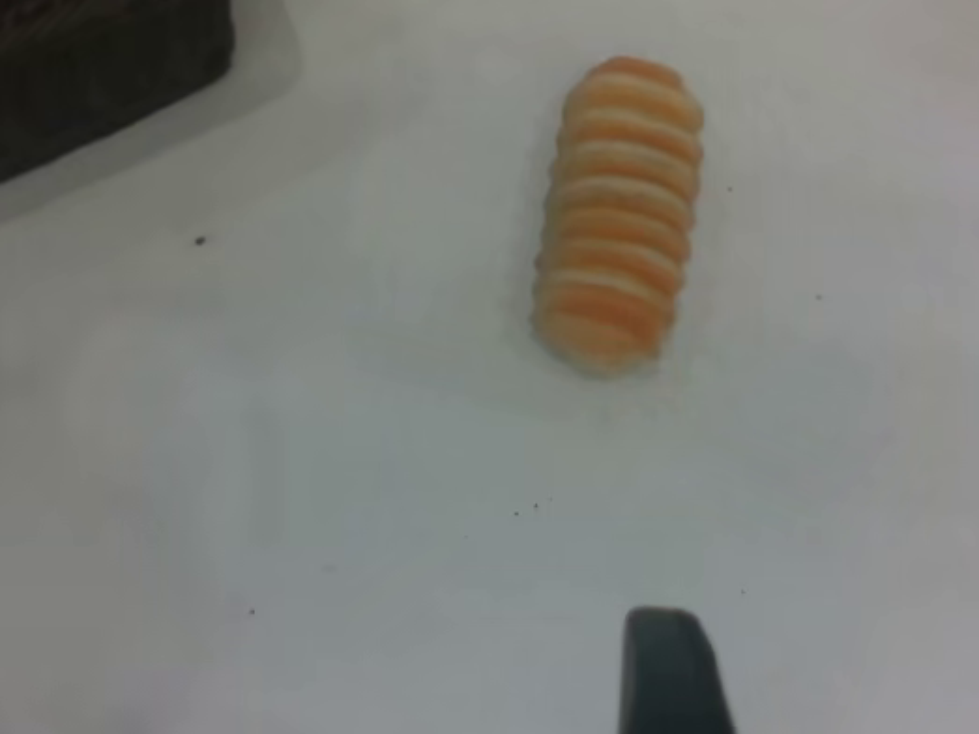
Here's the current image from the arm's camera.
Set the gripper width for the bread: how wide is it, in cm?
6.2 centimetres
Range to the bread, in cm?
48.3 centimetres
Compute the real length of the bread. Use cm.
14.2 centimetres
